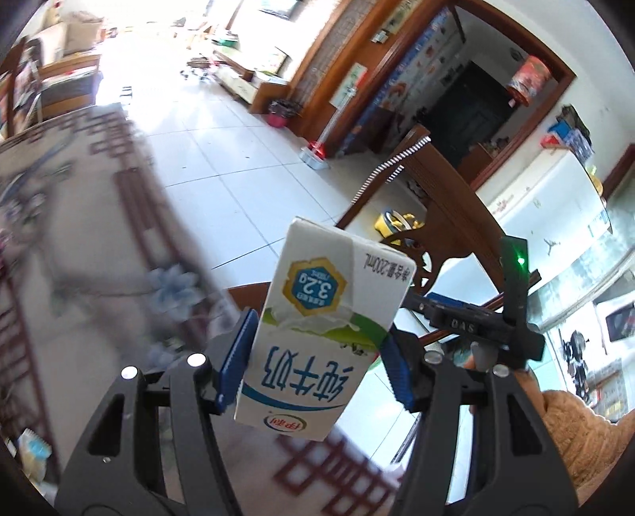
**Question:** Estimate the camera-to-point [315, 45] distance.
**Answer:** 6 feet.

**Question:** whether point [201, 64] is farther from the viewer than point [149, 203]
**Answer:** Yes.

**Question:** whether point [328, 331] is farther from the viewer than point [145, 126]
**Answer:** No.

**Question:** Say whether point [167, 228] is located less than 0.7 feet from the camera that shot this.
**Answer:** No.

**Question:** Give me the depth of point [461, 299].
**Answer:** 4 feet.

